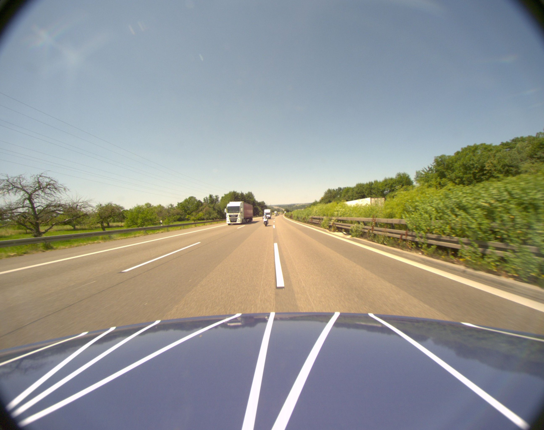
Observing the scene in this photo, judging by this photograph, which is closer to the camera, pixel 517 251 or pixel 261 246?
pixel 517 251

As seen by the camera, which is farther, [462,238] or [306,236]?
[306,236]

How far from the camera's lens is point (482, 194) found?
4.80 metres

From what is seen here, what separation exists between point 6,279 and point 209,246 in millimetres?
6482

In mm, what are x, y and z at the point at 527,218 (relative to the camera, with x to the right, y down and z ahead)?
(5097, 18, 3826)

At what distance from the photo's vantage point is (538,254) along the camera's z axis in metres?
3.40

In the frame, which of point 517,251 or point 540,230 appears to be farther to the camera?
point 517,251

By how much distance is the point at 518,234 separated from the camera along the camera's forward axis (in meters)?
3.78

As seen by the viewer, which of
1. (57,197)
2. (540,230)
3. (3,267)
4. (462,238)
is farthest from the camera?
(57,197)

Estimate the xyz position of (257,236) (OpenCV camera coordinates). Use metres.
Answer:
(-1.17, 1.47, 14.42)

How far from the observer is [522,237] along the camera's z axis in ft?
12.2

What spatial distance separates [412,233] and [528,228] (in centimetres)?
390

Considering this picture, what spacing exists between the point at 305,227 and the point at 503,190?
17.1m

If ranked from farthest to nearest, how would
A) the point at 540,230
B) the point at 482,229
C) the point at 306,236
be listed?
the point at 306,236, the point at 482,229, the point at 540,230

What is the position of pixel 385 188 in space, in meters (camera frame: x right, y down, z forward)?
(31.51, -8.01, 53.60)

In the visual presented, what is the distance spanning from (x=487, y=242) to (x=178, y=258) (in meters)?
9.34

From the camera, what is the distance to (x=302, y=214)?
102 ft

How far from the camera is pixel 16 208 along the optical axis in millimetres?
22363

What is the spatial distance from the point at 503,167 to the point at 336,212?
28.7 m

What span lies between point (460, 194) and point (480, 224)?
207 cm

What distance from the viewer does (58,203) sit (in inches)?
1085

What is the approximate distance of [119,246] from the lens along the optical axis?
39.4 feet

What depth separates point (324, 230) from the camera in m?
16.8
